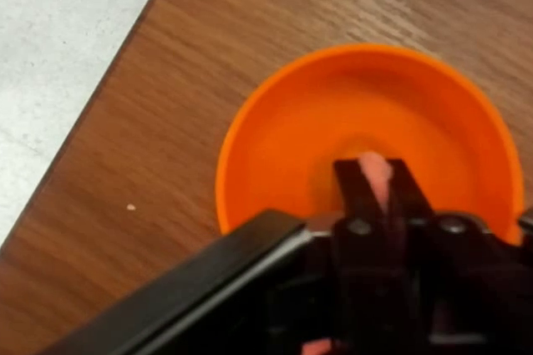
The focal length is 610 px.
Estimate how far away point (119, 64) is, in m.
0.227
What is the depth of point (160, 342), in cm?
9.3
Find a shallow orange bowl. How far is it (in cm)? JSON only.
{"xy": [362, 98], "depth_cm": 20.1}
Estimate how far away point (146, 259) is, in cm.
21.7
